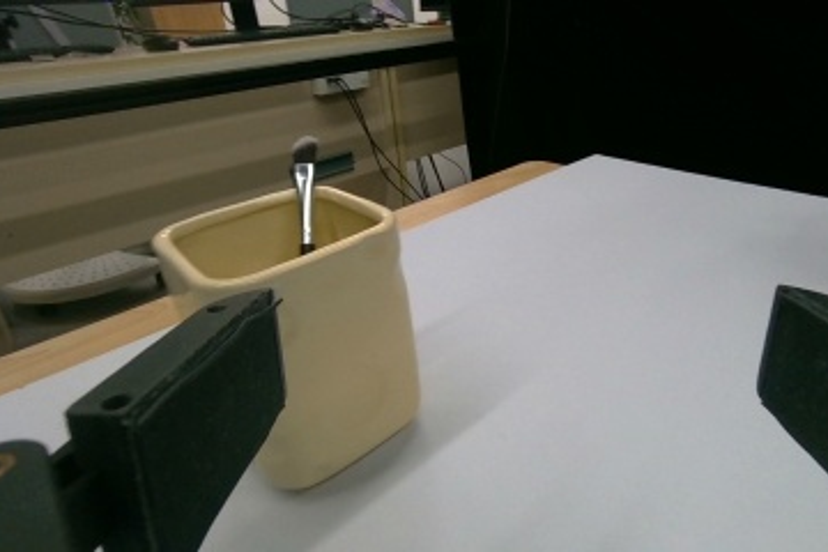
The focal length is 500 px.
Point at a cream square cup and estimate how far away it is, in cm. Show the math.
Pixel: (228, 249)
Edges: (262, 198), (354, 460)
Size in pixels = √((354 − 262)² + (460 − 198)²) = 278 px
Real size ≈ 12.9 cm
Distance = focal length × real size / size in pixels = 500 × 12.9 / 278 = 23.2 cm
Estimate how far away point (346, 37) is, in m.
1.40
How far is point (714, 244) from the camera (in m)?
0.41
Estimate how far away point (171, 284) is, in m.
0.20
